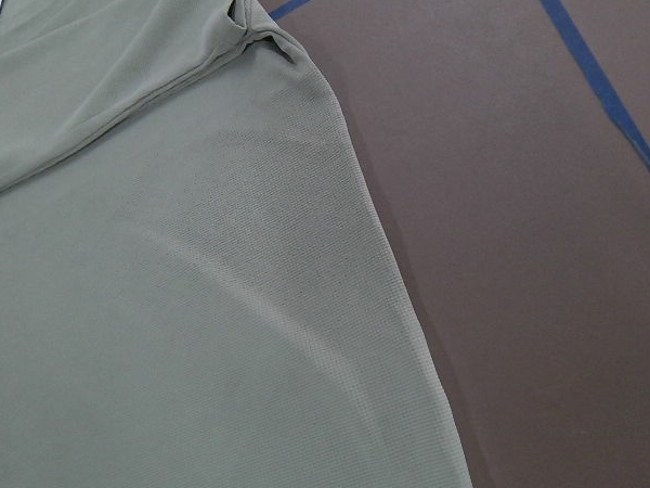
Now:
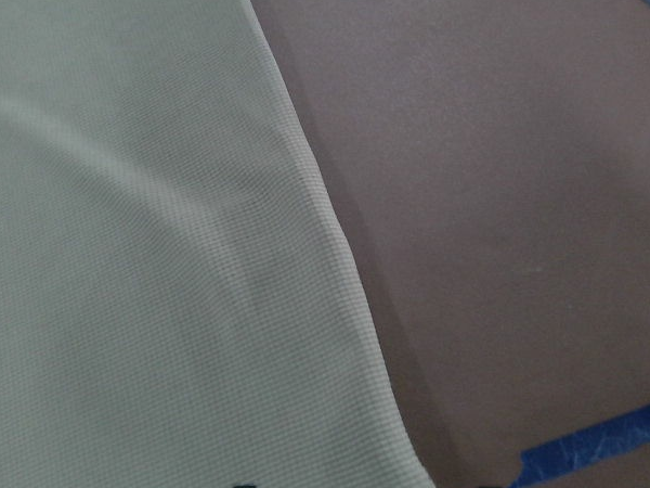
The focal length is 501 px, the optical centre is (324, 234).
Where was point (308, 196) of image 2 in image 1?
[418, 361]
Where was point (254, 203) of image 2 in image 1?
[379, 358]
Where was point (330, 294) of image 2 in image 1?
[436, 436]
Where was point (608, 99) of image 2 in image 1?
[641, 306]
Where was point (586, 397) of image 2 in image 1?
out of view
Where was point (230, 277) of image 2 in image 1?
[364, 412]
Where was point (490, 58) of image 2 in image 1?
[552, 260]
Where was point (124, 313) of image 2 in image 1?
[292, 429]
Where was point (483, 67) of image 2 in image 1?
[547, 268]
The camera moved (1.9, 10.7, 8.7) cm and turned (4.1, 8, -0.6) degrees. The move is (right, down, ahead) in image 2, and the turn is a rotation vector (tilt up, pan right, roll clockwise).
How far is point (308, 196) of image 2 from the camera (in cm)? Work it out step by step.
In image 1: (418, 361)
Lens distortion: small
Corrected for the turn = (418, 361) rotated by (-4.1, -8, 0.6) degrees = (347, 398)
Shift in y = 398 - 196 = 202 px
Pixels from centre = 398 - 234 = 164 px
Depth = (focal length × move down - pixels from centre × move ahead) / shift = (501 × 10.7 - 164 × 8.7) / 202 = (5360.7 - 1426.8) / 202 = 3933.9 / 202 = 19.5 cm
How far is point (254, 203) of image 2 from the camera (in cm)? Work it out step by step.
In image 1: (379, 358)
Lens distortion: small
Corrected for the turn = (379, 358) rotated by (-4.1, -8, 0.6) degrees = (308, 396)
Shift in y = 396 - 203 = 193 px
Pixels from centre = 396 - 234 = 162 px
Depth = (focal length × move down - pixels from centre × move ahead) / shift = (501 × 10.7 - 162 × 8.7) / 193 = (5360.7 - 1409.4) / 193 = 3951.3 / 193 = 20.5 cm
